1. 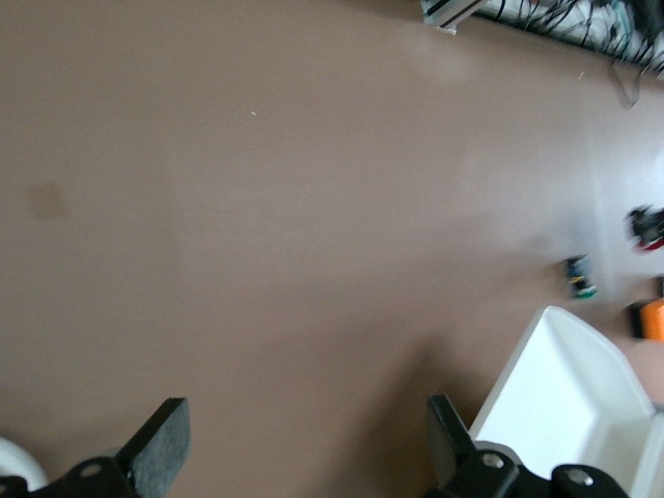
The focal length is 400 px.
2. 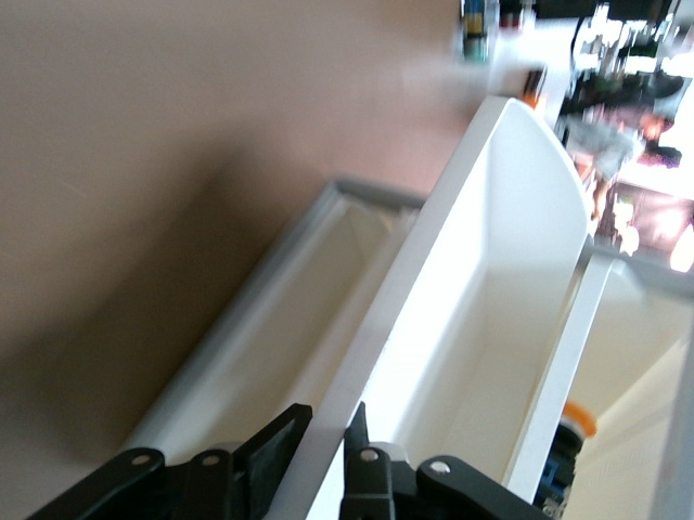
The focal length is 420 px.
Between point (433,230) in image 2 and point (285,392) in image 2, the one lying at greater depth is point (285,392) in image 2.
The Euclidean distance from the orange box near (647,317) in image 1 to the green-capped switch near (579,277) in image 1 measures 246 millimeters.
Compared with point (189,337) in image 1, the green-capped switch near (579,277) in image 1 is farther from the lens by 368 millimeters.
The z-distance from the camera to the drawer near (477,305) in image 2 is 303 millimeters.
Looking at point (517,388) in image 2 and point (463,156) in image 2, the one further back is point (517,388) in image 2.
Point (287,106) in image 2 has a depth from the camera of 296 millimeters.
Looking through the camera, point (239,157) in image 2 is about 275 millimeters away.
